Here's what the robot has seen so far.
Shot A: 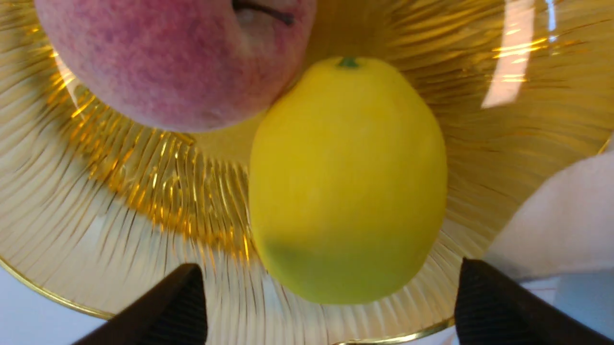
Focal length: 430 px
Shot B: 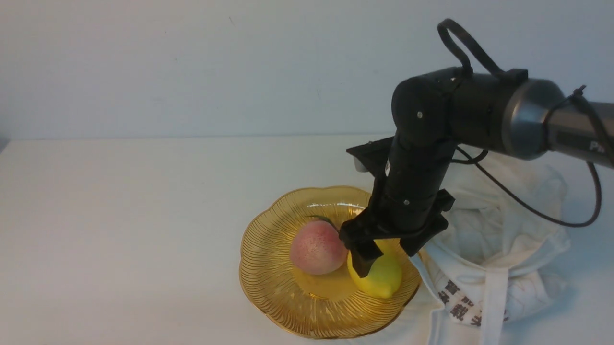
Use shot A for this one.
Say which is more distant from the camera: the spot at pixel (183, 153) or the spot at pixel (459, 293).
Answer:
spot at pixel (183, 153)
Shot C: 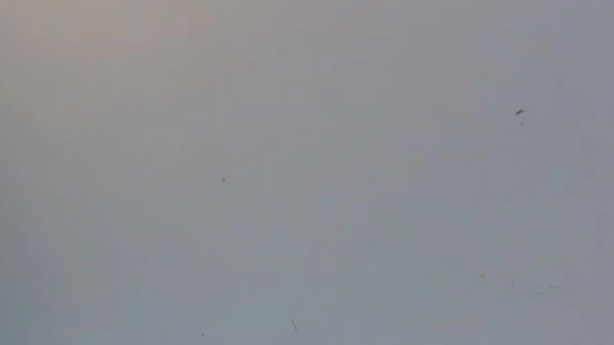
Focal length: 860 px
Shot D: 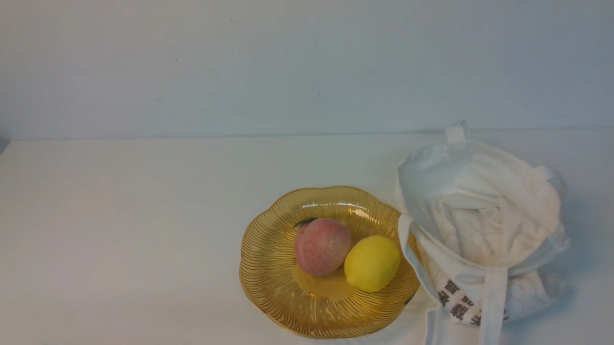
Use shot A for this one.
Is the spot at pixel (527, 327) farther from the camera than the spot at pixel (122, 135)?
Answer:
No
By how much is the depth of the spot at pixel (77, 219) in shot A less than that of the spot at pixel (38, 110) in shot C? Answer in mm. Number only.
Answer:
507
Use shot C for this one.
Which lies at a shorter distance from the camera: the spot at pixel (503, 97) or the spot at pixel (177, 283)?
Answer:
spot at pixel (503, 97)
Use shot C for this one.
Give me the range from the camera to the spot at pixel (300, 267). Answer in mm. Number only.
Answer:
574
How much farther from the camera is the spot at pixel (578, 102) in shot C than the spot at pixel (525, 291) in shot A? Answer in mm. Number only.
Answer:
370
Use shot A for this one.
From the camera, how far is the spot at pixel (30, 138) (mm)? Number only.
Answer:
162
